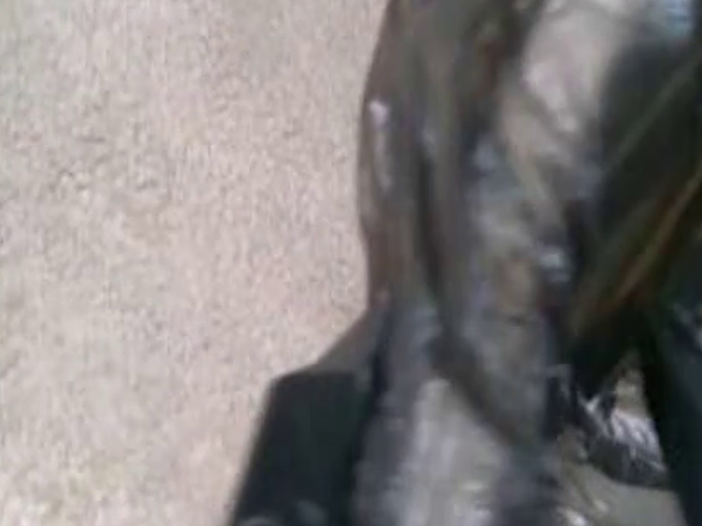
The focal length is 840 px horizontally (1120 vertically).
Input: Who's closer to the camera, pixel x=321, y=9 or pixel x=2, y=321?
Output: Pixel x=2, y=321.
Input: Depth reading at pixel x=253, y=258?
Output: Roughly 37.5 centimetres.
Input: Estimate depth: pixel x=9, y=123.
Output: Roughly 37.6 centimetres.
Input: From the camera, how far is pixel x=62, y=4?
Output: Roughly 39.1 centimetres.
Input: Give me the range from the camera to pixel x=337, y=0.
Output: Roughly 41.1 centimetres.
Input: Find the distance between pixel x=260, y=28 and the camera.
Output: Roughly 40.2 centimetres.
